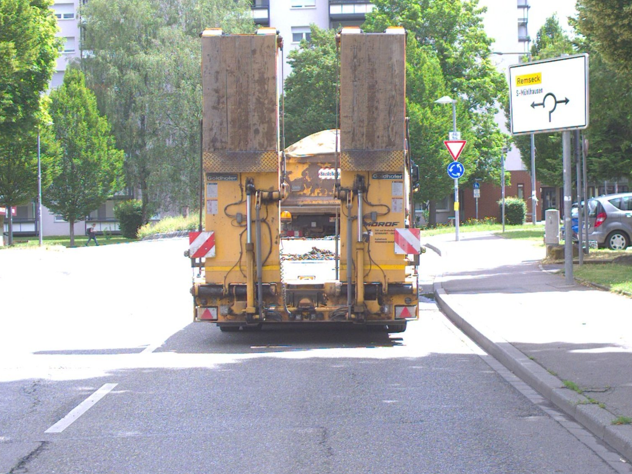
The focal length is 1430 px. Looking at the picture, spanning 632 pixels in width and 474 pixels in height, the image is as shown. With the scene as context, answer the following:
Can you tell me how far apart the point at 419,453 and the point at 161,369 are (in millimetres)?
5257

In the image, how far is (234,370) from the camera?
45.5 feet

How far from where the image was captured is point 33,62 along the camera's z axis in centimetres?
4855

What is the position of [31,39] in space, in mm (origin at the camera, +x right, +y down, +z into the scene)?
(-9327, -6416, 46849)

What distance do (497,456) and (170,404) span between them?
3.43 meters

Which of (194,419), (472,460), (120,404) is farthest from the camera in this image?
(120,404)

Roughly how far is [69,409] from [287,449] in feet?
8.51

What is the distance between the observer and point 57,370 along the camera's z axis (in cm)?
1382

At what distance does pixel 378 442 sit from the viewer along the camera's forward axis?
9.60m

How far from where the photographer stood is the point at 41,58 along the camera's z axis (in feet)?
158

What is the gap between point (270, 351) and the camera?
1555 cm

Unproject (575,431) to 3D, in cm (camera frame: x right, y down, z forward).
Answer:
(180, 134, 991)

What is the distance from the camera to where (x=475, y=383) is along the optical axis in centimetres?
1276

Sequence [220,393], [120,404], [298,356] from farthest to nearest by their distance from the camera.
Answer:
[298,356] → [220,393] → [120,404]

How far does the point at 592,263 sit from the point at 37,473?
22.0 meters

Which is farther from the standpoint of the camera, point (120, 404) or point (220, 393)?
point (220, 393)

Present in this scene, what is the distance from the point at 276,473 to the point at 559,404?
143 inches

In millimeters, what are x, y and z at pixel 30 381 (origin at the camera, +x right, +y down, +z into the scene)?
(-2574, 1300, 12918)

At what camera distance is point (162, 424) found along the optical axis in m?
10.3

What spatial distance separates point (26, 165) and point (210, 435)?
53323 mm

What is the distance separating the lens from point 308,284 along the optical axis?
15.8 meters

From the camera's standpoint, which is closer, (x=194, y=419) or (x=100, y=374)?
(x=194, y=419)

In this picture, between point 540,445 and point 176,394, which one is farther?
point 176,394
